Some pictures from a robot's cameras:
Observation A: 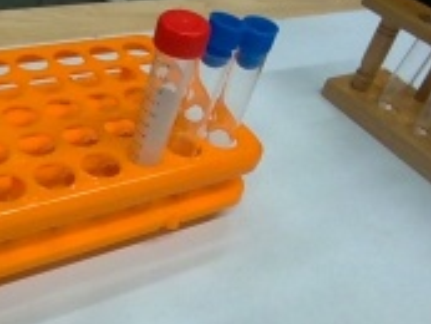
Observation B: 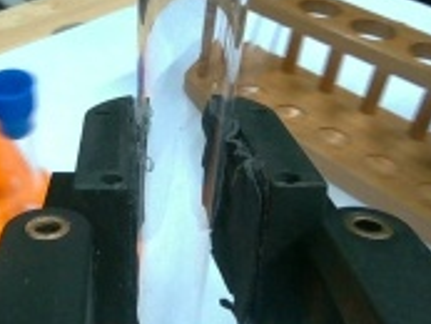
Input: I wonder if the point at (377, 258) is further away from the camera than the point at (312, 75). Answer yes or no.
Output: No
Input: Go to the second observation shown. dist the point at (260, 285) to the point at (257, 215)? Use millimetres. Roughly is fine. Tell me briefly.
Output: Just about 12 mm.
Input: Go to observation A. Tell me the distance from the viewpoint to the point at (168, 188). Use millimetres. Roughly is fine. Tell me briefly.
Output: Roughly 253 mm from the viewpoint.
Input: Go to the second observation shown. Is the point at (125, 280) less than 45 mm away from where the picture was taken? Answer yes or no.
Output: No
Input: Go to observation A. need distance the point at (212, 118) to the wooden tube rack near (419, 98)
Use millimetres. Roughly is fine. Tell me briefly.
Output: It comes to 232 mm.
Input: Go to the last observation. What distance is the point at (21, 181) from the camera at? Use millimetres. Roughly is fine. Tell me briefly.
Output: 189 mm, roughly.
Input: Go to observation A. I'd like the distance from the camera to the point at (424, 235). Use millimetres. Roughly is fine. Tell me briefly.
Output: Estimated at 341 mm.
